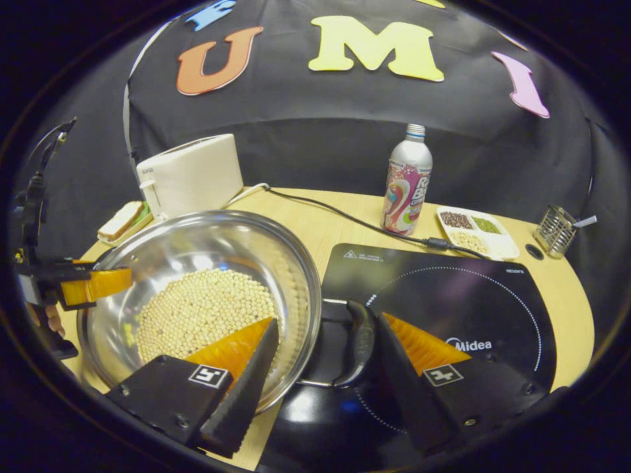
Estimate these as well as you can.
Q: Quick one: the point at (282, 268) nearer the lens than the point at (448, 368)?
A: no
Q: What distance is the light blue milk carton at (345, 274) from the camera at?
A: I don't see the light blue milk carton anywhere in the frame.
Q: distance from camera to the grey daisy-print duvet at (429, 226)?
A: There isn't a grey daisy-print duvet in this view.
